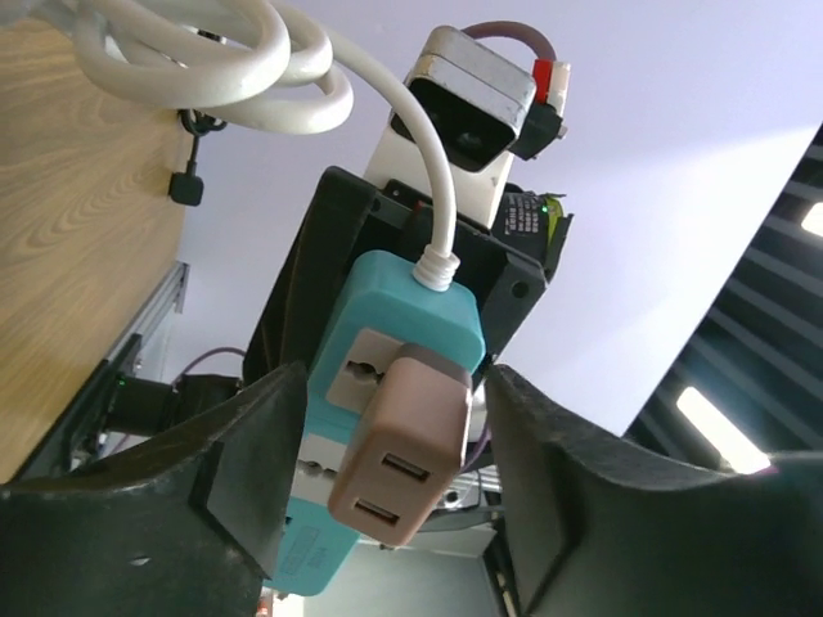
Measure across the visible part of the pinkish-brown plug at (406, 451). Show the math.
True size: about 5.2 cm
Edge pixels: (368, 535), (443, 374)
Size in the image = sqrt((443 - 368)^2 + (535 - 374)^2) = 178 px
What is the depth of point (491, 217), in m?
0.217
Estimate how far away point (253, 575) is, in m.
0.119
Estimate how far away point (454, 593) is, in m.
3.379
